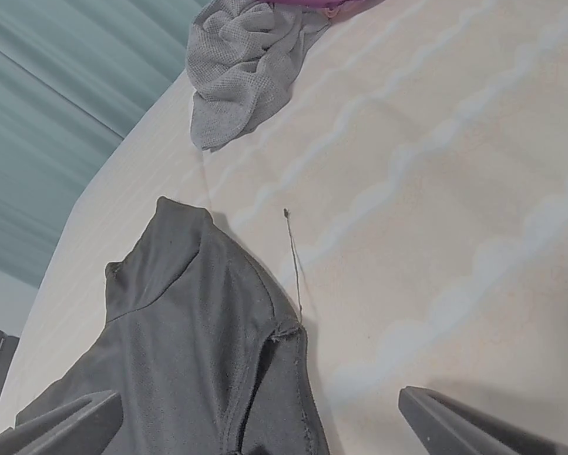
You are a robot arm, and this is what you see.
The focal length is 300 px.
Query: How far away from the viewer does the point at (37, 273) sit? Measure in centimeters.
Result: 192.0
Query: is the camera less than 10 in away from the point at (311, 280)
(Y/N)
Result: Y.
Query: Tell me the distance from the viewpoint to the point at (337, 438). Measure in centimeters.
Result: 11.3
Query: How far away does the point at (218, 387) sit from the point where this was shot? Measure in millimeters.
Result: 158
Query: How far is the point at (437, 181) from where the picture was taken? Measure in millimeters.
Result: 150
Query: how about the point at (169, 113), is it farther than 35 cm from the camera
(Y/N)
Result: Y.
